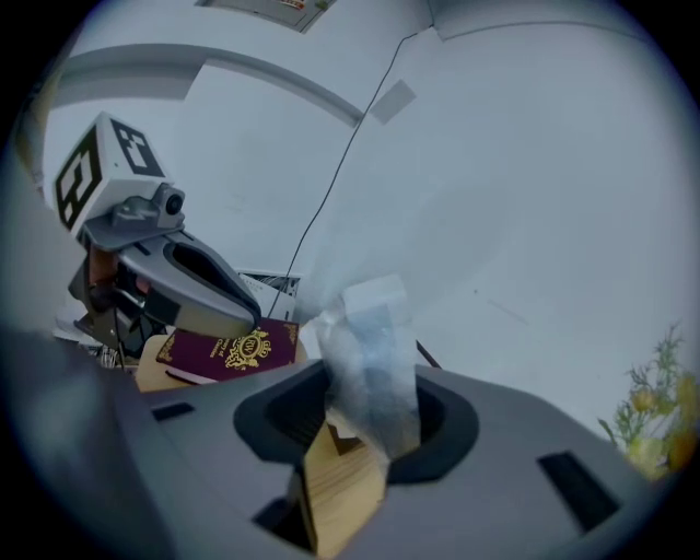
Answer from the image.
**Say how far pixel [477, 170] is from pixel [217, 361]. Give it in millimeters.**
648 mm.

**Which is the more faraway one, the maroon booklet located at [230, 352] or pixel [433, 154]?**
Pixel [433, 154].

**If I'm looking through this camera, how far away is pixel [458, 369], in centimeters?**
32.0 cm.

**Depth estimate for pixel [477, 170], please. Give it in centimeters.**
30.0 cm.

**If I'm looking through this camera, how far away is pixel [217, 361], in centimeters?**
19.3 cm.

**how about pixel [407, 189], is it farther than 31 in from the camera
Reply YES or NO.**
NO.

